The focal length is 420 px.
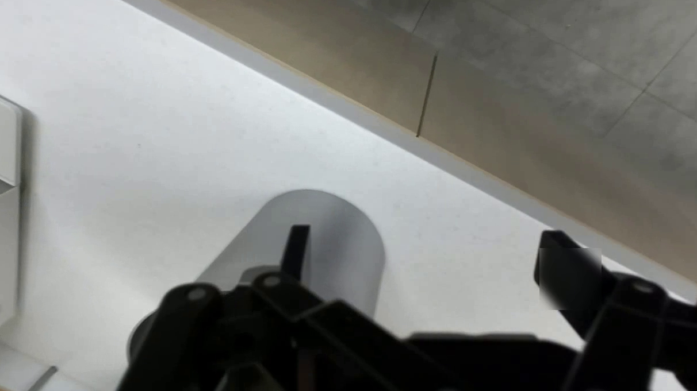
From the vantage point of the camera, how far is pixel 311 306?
0.101 m

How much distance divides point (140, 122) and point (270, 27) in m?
0.217

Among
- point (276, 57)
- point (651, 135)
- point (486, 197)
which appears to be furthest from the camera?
point (651, 135)

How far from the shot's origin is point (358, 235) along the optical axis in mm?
382

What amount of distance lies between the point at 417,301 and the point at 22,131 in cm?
47.2

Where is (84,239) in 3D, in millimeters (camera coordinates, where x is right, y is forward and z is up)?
(-330, 528, -55)

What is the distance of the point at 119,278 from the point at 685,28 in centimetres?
138.3

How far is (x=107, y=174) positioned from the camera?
46.9cm

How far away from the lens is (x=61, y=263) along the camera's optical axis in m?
0.562

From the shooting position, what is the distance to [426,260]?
43.0 cm

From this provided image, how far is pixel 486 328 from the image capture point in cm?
45.4

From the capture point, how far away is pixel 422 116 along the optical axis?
0.545m

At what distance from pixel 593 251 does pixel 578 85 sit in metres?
0.985

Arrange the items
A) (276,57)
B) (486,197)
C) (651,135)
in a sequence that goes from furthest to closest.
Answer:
(651,135) > (276,57) > (486,197)

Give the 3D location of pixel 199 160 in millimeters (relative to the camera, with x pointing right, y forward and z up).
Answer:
(-154, 434, 36)

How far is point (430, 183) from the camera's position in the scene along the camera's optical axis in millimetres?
389

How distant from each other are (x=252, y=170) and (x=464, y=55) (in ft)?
3.226

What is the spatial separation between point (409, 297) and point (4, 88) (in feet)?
1.581

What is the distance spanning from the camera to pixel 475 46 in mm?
1205

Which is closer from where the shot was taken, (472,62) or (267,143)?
(267,143)

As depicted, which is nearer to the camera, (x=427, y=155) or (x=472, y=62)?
(x=427, y=155)

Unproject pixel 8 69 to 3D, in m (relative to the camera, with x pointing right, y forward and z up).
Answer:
(-0.347, 0.430, 0.129)

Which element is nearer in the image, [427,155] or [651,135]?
[427,155]
